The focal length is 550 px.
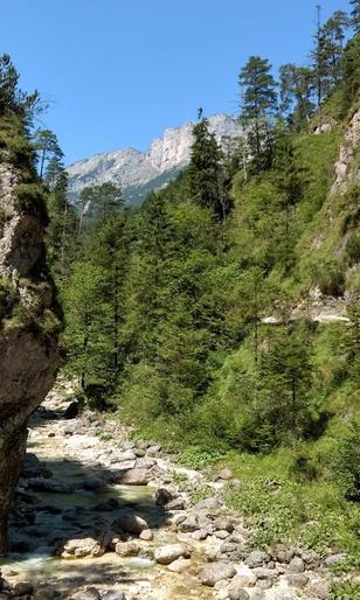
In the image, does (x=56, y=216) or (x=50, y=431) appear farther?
(x=56, y=216)

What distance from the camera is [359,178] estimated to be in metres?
35.0

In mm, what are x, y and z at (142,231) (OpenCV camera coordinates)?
(-4067, -7318, 58429)

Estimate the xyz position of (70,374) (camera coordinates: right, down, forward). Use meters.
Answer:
(-8.46, 5.72, 42.60)

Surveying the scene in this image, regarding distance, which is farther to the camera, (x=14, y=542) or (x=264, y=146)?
(x=264, y=146)

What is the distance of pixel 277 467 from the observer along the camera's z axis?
2107cm

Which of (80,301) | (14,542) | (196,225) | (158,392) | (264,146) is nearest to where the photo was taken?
(14,542)

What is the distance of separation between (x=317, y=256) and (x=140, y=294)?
14.1m

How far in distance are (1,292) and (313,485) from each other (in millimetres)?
11863

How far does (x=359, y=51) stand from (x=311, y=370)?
49379mm

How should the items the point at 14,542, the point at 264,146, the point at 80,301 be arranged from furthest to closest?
the point at 264,146 → the point at 80,301 → the point at 14,542

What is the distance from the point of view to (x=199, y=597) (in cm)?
1283

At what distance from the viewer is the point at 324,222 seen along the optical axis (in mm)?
38522

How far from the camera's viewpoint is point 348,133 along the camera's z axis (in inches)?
1628

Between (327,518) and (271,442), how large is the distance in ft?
24.9

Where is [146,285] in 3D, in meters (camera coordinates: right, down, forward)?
(-2.62, -1.16, 43.11)

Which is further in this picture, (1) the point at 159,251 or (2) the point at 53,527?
(1) the point at 159,251

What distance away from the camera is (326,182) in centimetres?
4611

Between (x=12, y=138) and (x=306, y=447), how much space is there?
14.9m

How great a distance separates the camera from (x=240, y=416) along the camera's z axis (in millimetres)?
25449

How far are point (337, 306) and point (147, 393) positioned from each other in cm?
1211

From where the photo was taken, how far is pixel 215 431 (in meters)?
26.1

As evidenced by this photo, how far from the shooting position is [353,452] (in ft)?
55.7
